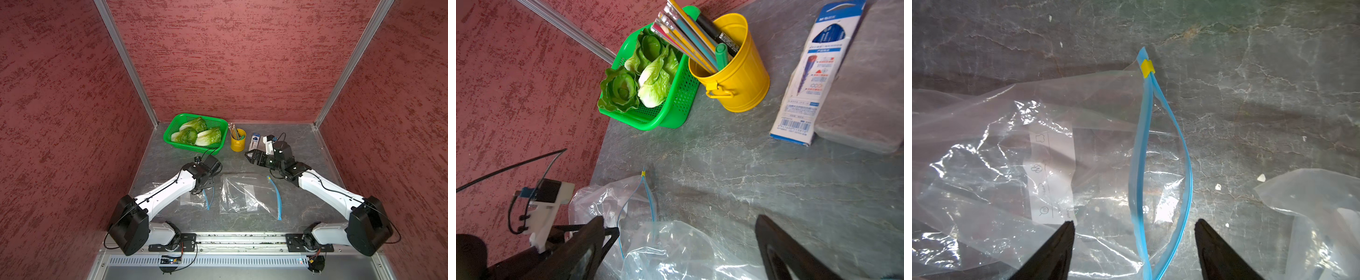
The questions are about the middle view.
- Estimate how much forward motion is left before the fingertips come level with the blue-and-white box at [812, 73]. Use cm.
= 17.3
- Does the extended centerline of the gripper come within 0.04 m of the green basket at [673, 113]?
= Yep
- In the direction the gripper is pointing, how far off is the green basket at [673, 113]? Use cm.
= 25.5
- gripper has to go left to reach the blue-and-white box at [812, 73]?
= Nope
